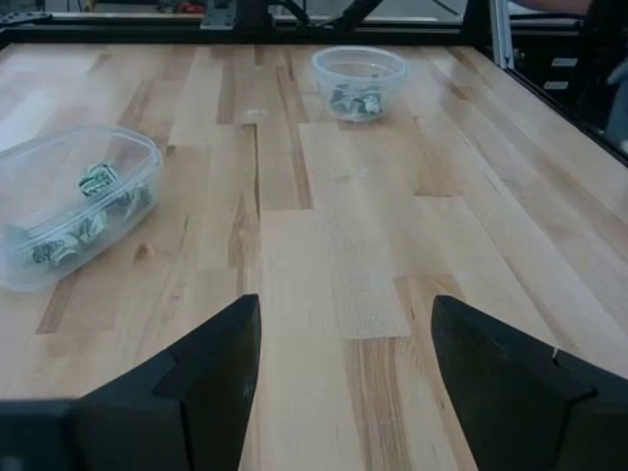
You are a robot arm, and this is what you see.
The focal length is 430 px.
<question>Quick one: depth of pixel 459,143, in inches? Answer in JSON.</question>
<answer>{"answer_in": 15.6}</answer>
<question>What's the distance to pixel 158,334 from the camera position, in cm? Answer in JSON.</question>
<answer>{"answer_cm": 24.5}</answer>
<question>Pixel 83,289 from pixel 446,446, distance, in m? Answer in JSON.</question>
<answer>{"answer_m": 0.230}</answer>
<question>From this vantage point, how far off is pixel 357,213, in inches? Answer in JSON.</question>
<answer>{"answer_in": 12.7}</answer>
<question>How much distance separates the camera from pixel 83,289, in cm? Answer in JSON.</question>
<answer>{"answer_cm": 26.3}</answer>
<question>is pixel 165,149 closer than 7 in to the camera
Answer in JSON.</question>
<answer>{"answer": false}</answer>
